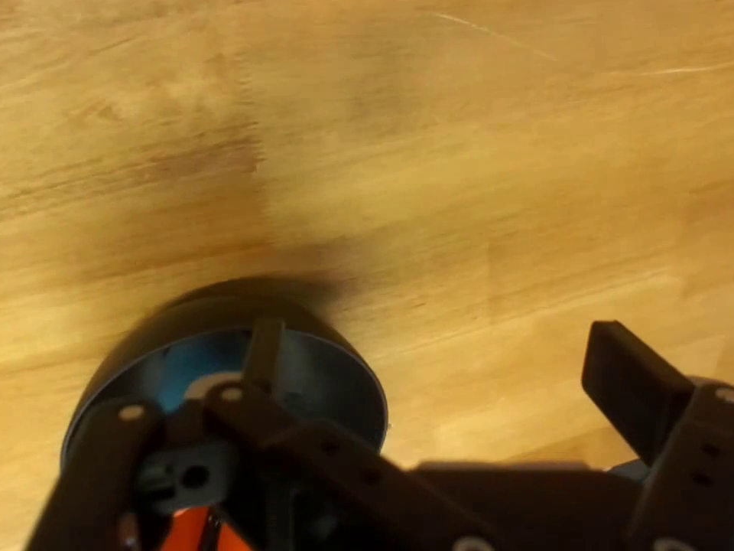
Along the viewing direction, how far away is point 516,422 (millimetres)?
472 mm

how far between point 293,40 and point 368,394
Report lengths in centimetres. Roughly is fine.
18 cm

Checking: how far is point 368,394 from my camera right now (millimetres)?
308 mm

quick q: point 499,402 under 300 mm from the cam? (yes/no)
no

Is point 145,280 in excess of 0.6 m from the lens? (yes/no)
no

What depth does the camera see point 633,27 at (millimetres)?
310 mm

